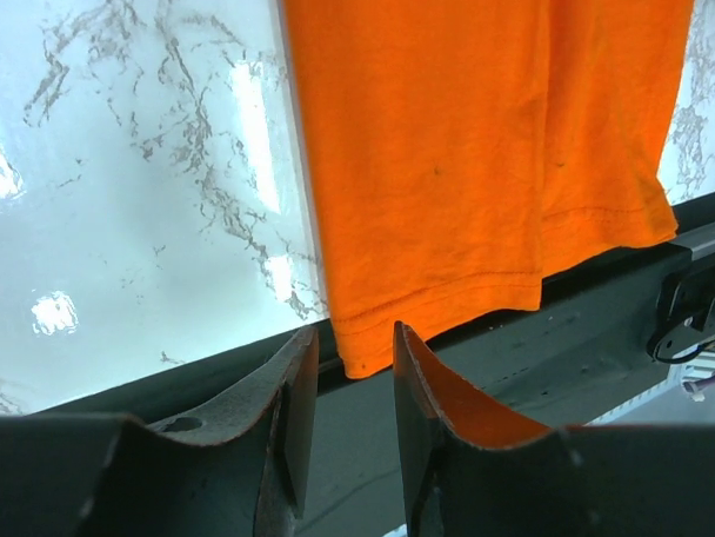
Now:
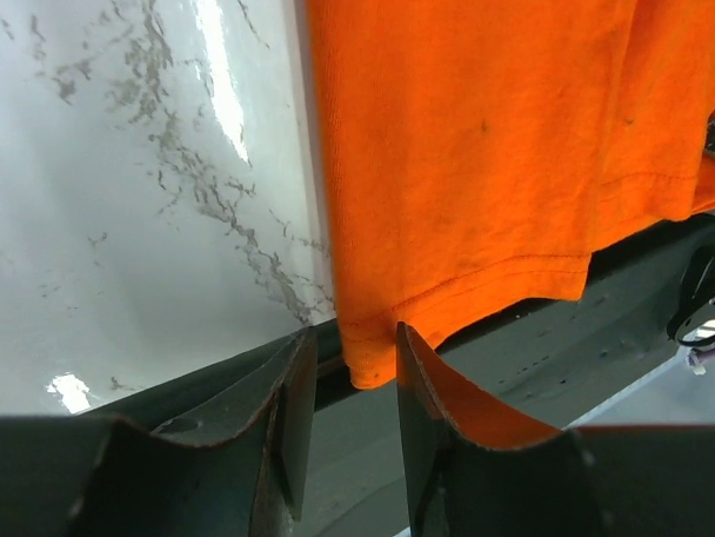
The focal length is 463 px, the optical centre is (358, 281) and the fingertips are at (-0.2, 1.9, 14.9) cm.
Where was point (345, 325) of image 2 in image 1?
[336, 321]
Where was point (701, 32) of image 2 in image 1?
[605, 97]
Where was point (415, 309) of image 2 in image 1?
[392, 312]
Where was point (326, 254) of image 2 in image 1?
[319, 266]
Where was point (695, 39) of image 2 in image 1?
[602, 102]
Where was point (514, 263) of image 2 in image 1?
[477, 278]
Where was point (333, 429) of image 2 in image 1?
[332, 415]
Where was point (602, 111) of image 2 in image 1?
[532, 157]
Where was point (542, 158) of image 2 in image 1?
[489, 194]
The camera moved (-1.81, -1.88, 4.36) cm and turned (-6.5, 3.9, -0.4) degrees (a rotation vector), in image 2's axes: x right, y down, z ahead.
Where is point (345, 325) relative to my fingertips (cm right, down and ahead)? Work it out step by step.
Match in image 1: (336, 321)
Lens distortion: small
Without the rotation = (336, 321) rotated by (6.5, -3.9, 0.4) degrees = (304, 268)
Disparity in y = 268 − 325 = -57 px
Pixels from centre = 268 − 281 = -13 px
Depth = (focal length × move down − pixels from centre × move ahead) ÷ disparity = (463 × (-1.88) − (-13) × 4.36) ÷ (-57) = (-870.44 − (-56.68)) ÷ (-57) = -813.76 ÷ (-57) = 14.3 cm
Right of the camera = (x − centre x) × depth ÷ focal length = (345 − 358) × 14.3 ÷ 463 = -0.4 cm
Down from the camera = (y − centre y) × depth ÷ focal length = (325 − 281) × 14.3 ÷ 463 = 1.4 cm
From the fingertips = (right, down, depth) − fingertips = (-0.4, 1.4, 14.3) − (-0.2, 1.9, 14.9) = (-0.2, -0.5, -0.6) cm
Would closing now pinch that exact spot? yes
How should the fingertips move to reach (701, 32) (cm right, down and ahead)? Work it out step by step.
Match in image 1: (605, 97)
Lens distortion: small
Without the rotation = (605, 97) rotated by (6.5, -3.9, 0.4) degrees = (579, 42)
Disparity in x = 579 − 701 = -122 px
Pixels from centre = 579 − 358 = 221 px
Depth = (focal length × move right − pixels from centre × move ahead) ÷ disparity = (463 × (-1.81) − 221 × 4.36) ÷ (-122) = (-838.03 − 963.56) ÷ (-122) = -1801.59 ÷ (-122) = 14.8 cm
Right of the camera ≈ 11.1 cm
Down from the camera ≈ -8.1 cm
From the fingertips = (right, down, depth) − fingertips = (11.1, -8.1, 14.8) − (-0.2, 1.9, 14.9) = (11.3, -10.0, -0.1) cm
Would closing now pinch that exact spot? no
